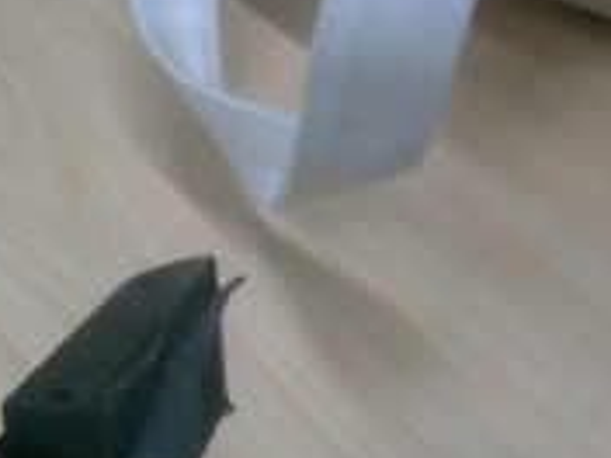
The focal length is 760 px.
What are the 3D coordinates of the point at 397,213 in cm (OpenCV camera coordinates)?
(2.2, -0.4, 17.9)

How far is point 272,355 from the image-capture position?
0.16 meters

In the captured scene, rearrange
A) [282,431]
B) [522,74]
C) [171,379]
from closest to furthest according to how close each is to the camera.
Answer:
[171,379] < [282,431] < [522,74]

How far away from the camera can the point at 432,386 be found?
0.15m

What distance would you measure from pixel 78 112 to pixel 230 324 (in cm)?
8.3

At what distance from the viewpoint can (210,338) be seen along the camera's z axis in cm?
9.0

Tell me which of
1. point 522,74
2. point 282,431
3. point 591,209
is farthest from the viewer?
point 522,74

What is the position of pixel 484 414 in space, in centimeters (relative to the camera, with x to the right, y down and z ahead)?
(3.6, 3.7, 14.6)

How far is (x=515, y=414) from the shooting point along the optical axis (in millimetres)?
145

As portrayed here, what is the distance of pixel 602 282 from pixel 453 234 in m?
0.04

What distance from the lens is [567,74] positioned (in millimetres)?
201

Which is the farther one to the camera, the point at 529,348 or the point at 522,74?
the point at 522,74

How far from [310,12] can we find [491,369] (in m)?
0.13

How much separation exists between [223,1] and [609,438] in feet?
0.55

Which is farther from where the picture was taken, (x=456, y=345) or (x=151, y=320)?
(x=456, y=345)

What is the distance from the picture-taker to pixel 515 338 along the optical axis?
0.509 feet

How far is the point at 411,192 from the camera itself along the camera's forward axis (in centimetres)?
18.3

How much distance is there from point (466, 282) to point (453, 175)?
3.2 cm

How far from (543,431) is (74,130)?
143mm

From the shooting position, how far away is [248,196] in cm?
18.9

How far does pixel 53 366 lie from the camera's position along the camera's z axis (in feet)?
0.24

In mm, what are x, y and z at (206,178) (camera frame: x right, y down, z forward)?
(-24, -12, 194)
